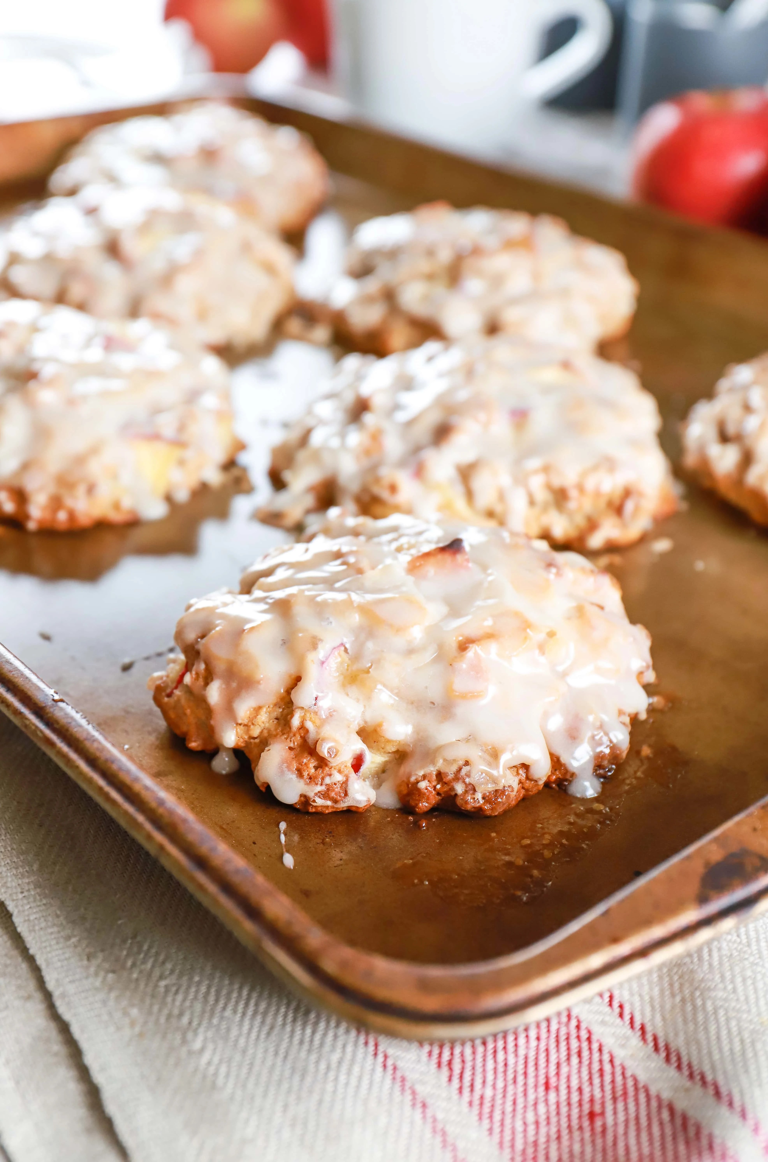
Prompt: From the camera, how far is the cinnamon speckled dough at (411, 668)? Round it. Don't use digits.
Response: Thirty-two centimetres.

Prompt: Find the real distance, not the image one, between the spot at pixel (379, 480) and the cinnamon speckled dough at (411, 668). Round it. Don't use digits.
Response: Nine centimetres.

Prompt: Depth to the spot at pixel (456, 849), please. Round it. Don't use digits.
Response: Thirty-one centimetres.

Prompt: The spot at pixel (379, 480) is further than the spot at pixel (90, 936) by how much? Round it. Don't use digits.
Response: Nine centimetres.

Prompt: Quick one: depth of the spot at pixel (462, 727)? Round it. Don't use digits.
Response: Thirty-two centimetres.

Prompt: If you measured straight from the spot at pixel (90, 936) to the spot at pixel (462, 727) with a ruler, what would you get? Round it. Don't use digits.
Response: Seven centimetres.

